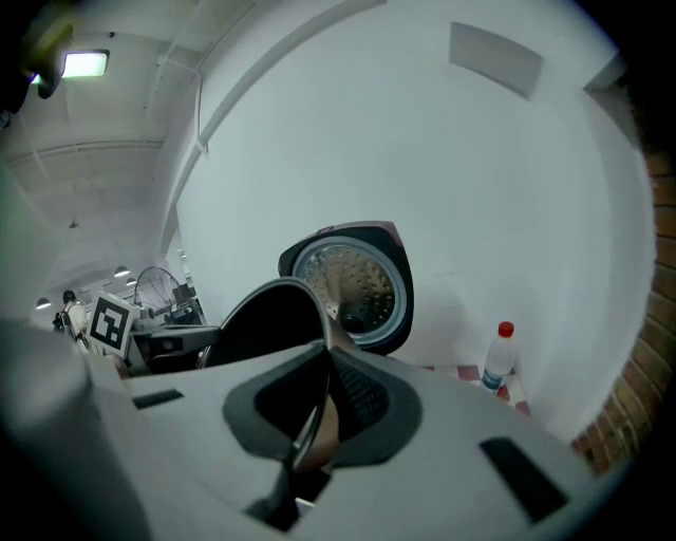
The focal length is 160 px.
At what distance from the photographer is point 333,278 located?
30.2 centimetres

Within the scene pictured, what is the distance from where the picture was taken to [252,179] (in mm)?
591

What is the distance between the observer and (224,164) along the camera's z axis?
674mm

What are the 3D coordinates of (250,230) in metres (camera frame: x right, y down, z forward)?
(-0.366, -0.177, 0.669)

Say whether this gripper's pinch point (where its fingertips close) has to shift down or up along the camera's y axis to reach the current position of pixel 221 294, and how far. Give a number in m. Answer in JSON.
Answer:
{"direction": "down", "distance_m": 0.122}

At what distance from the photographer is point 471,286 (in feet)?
1.08

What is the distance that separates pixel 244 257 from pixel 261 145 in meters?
0.52

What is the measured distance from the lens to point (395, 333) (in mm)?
273

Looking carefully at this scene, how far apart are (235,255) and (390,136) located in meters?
0.86

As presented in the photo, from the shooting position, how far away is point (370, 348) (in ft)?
1.01

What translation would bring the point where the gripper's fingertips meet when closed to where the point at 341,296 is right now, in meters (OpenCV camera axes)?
(0.027, -0.001, 0.204)

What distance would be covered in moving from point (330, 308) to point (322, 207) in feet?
1.02

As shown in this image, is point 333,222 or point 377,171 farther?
point 333,222

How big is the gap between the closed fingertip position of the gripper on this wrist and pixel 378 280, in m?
0.18

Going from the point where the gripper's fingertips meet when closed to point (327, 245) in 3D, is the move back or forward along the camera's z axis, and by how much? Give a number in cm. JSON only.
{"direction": "forward", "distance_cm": 16.9}

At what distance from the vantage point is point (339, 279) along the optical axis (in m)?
0.30

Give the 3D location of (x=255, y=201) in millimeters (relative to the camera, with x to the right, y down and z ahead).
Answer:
(-326, -293, 613)

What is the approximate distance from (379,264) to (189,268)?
1.91 metres

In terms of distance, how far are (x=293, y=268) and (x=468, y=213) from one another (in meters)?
0.42

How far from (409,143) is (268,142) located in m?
0.52

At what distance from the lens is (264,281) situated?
2.314 feet

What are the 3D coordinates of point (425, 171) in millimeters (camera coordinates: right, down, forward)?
(228, -240, 321)

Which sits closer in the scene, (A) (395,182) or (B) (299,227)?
(A) (395,182)

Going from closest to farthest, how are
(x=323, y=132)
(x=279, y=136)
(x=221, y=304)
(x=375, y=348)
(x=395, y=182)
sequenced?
(x=375, y=348) < (x=395, y=182) < (x=323, y=132) < (x=279, y=136) < (x=221, y=304)

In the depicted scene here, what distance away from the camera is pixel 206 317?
1391mm

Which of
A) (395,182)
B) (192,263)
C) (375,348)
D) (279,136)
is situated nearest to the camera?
(375,348)
